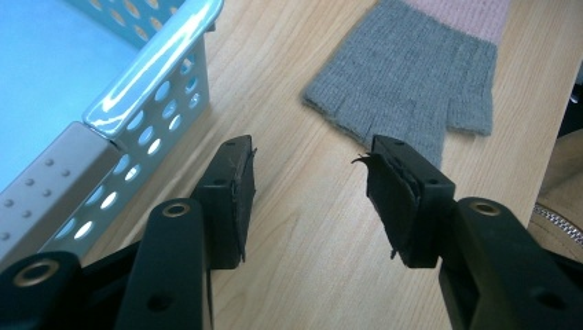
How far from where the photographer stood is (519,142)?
20.0 centimetres

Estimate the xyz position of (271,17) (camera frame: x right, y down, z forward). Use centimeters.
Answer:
(-1.3, -9.8, 19.6)

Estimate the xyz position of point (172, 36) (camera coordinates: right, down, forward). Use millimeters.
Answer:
(-34, -37, 85)

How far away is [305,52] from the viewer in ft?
0.631

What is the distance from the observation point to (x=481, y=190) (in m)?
0.185

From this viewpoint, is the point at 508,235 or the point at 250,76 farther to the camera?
the point at 250,76

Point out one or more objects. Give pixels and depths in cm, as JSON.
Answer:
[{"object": "blue basket", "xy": [149, 76], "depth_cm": 8.4}]

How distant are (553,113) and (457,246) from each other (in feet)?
0.689

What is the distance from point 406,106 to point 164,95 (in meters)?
0.141

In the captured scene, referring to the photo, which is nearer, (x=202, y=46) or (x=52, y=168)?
(x=52, y=168)

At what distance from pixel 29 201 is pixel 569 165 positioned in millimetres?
336

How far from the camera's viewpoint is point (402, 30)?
207 millimetres

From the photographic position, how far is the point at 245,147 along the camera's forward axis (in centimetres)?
10.0

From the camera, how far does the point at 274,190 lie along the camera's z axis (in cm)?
16.4

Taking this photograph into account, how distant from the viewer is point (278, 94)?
181 millimetres

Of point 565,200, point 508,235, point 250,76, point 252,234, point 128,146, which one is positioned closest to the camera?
point 508,235

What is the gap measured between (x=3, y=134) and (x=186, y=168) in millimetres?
90

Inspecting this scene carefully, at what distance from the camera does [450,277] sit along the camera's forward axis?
73 mm
